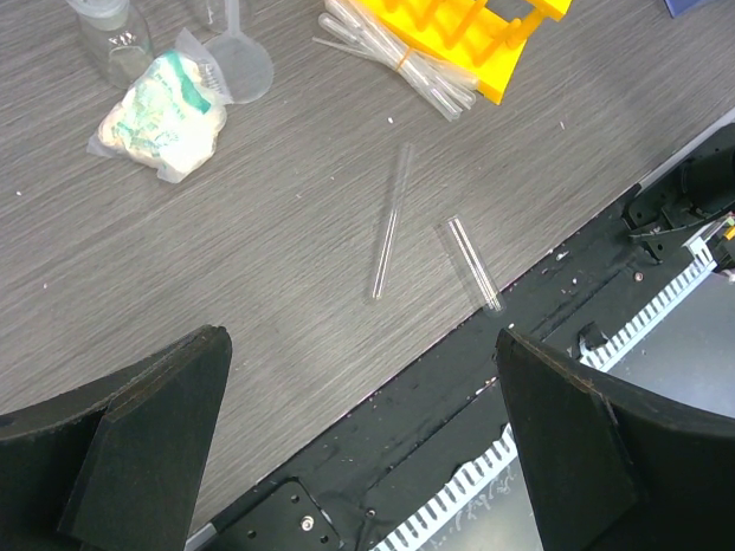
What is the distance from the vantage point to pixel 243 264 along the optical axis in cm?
38.1

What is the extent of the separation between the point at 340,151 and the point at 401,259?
11.0cm

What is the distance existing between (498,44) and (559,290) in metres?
0.24

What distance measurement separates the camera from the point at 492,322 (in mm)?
429

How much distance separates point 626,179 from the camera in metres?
0.49

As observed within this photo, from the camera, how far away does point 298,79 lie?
412 millimetres

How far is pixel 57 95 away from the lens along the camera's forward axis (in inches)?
14.28

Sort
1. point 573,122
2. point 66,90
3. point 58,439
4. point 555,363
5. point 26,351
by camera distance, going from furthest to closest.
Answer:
point 573,122, point 66,90, point 26,351, point 555,363, point 58,439

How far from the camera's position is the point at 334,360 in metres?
0.39

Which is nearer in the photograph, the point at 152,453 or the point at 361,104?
the point at 152,453

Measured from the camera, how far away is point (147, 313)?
14.14 inches

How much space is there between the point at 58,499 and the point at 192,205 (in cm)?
33.8

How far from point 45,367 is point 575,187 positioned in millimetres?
493

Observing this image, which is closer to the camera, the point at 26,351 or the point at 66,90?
the point at 26,351

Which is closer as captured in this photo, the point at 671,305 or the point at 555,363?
the point at 555,363

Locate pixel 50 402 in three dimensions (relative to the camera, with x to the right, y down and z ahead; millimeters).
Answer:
(-58, 23, 85)

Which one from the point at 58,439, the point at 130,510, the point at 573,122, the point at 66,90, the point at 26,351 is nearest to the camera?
the point at 58,439

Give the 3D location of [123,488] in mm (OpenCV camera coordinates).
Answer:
(-45, 39, 84)

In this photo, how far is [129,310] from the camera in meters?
0.36

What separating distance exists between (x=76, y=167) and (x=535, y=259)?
1.325 feet

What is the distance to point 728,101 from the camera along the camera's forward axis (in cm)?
53.8

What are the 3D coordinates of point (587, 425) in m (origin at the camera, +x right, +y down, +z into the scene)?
(0.043, 0.029, 0.090)

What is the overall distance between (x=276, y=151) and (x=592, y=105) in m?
0.34
